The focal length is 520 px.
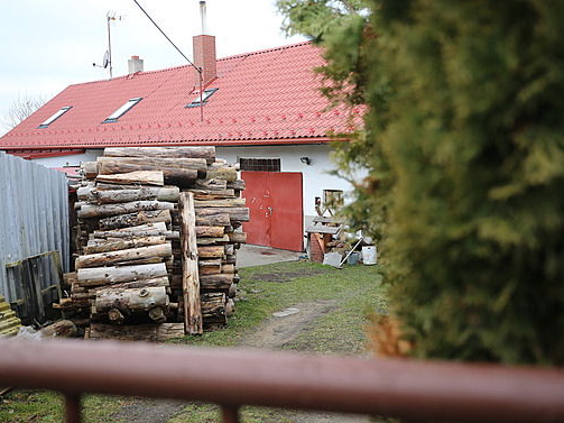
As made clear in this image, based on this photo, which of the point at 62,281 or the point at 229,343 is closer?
the point at 229,343

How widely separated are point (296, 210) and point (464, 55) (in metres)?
13.6

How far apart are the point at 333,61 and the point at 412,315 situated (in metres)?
1.25

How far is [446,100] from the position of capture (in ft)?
3.76

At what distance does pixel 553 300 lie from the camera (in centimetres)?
113

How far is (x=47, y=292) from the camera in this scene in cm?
824

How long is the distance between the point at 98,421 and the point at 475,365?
486 centimetres

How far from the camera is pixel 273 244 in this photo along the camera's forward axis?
15474mm

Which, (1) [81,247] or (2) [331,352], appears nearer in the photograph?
(2) [331,352]

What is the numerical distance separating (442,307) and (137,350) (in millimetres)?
713

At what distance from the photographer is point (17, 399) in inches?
213

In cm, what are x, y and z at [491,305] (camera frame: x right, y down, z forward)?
(46, 21, 114)

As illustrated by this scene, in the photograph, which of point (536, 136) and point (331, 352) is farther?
point (331, 352)

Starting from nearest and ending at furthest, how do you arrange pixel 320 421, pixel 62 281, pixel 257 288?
pixel 320 421 → pixel 62 281 → pixel 257 288

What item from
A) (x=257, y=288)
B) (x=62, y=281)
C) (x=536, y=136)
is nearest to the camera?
(x=536, y=136)

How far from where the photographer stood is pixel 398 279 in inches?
86.4

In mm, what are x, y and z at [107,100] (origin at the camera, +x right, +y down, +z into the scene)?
(-8247, -5232, 24246)

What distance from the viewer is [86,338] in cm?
730

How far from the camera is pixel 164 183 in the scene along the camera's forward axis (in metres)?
8.39

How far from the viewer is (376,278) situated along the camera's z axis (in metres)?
11.3

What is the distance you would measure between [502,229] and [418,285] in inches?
14.4

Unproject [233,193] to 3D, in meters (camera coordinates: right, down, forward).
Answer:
(-0.85, -0.31, 9.05)

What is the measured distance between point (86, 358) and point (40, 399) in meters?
5.25
